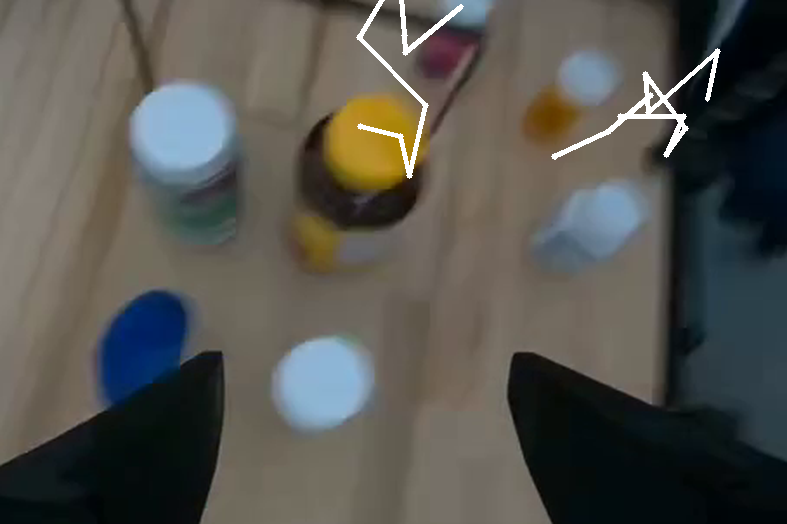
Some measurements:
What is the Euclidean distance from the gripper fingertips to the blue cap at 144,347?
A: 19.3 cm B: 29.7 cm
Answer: A: 19.3 cm
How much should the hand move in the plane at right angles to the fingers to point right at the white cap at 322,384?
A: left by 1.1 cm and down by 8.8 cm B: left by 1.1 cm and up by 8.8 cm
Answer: A: left by 1.1 cm and down by 8.8 cm
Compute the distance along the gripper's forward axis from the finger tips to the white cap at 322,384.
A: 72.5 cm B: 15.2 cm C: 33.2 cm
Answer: B: 15.2 cm
